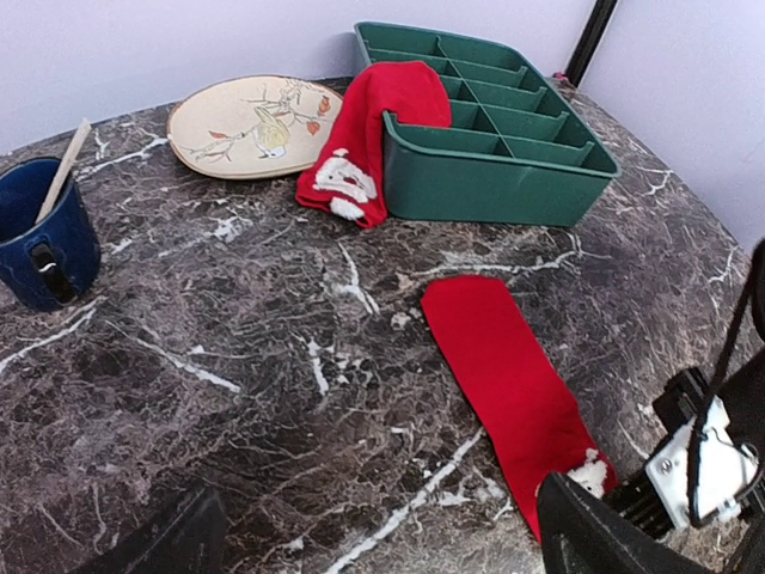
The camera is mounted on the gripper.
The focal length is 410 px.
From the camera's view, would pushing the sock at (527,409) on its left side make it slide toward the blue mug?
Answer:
no
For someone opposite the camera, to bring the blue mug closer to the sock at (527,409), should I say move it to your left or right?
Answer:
left
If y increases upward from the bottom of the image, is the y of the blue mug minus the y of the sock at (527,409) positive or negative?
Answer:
positive
